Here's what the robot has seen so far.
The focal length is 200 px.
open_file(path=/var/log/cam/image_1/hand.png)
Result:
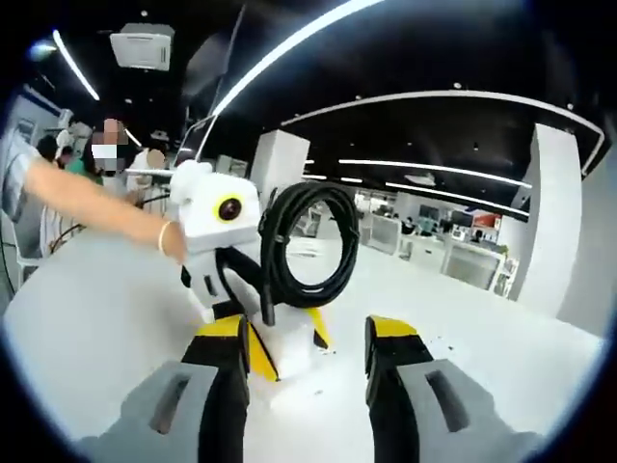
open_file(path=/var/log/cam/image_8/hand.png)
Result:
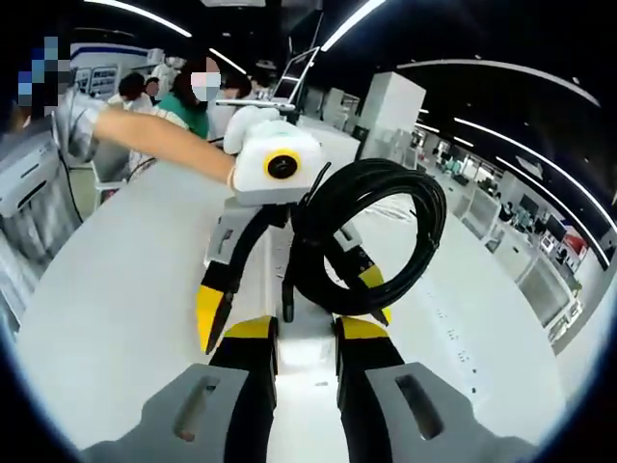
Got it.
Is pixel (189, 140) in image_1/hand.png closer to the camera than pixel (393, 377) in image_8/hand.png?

No.

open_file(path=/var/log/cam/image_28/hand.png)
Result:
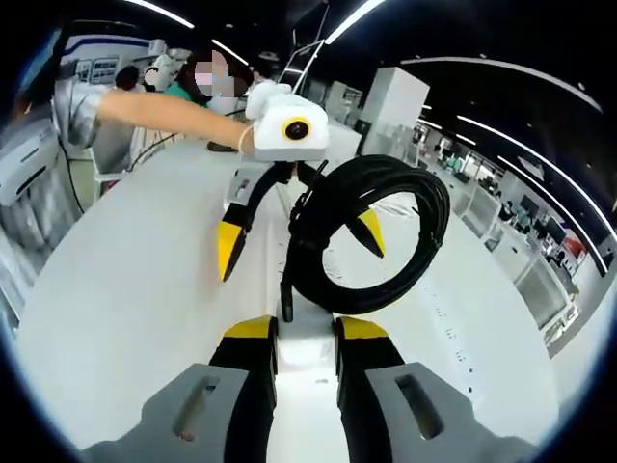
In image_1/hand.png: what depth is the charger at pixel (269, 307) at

115 mm.

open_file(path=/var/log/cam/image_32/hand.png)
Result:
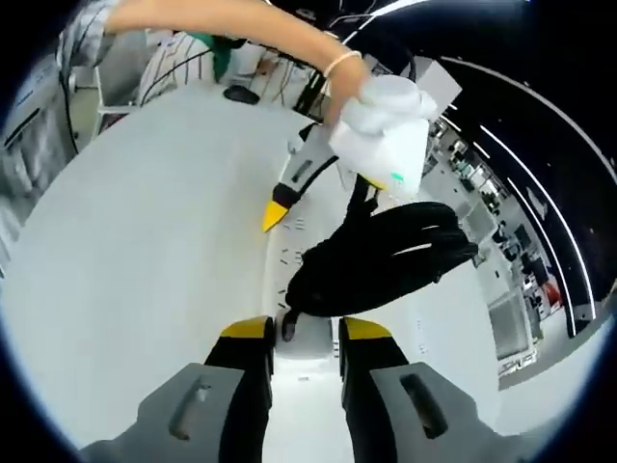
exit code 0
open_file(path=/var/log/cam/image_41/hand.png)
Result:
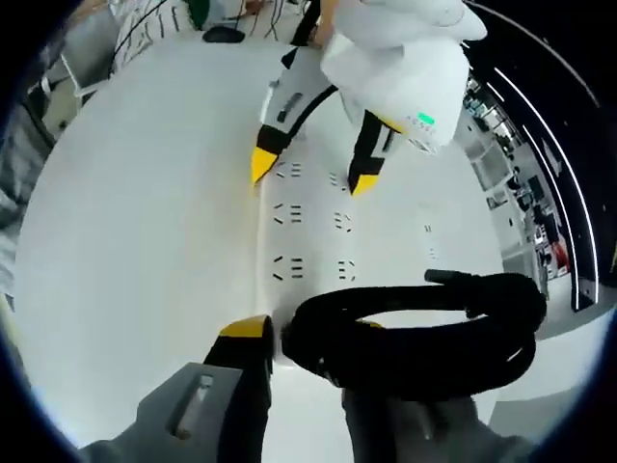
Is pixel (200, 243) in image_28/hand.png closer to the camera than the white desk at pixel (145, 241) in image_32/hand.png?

No.

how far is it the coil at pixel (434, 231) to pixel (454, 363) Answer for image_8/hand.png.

231 mm.

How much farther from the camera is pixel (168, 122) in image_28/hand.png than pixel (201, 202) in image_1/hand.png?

76 mm.

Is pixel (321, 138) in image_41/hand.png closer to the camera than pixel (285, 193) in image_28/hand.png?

Yes.

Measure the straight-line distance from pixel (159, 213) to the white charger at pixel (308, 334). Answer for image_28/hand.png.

297 mm.

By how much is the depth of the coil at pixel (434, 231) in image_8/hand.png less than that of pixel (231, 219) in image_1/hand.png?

64 mm.

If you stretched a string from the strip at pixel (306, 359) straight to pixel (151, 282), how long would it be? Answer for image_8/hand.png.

196 mm.

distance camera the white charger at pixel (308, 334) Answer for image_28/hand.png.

105 mm.

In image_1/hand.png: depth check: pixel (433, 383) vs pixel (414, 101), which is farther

Pixel (414, 101).

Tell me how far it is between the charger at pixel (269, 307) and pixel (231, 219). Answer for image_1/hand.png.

89 mm.

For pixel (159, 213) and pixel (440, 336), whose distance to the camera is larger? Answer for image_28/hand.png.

Pixel (159, 213).

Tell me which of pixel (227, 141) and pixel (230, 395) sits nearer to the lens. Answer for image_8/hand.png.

Pixel (230, 395).

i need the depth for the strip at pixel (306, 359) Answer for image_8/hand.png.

109 mm.

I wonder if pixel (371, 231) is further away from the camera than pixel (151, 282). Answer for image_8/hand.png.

Yes.

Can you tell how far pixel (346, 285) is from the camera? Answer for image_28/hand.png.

262 mm.

